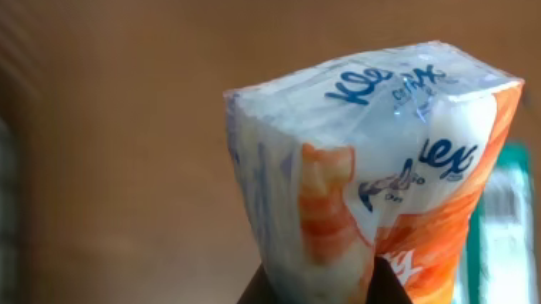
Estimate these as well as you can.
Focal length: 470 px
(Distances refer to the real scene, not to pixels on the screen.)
The distance separating pixel [94, 194] and pixel [420, 39] is roughly 30.8 cm.
The distance separating pixel [313, 47] and pixel [511, 286] is roughly 26.7 cm.
The distance separating pixel [513, 26] and pixel [3, 233] is roughly 44.9 cm.
Relative to the camera, pixel [513, 26] sits at a depth of 41.1 cm.
Pixel [511, 286] has a depth from the camera of 37.9 cm.
Comparing how far pixel [3, 233] and pixel [313, 47] are from the camera, the farther is pixel [313, 47].
The distance from the camera to pixel [420, 39] comes out to 40.8 cm.
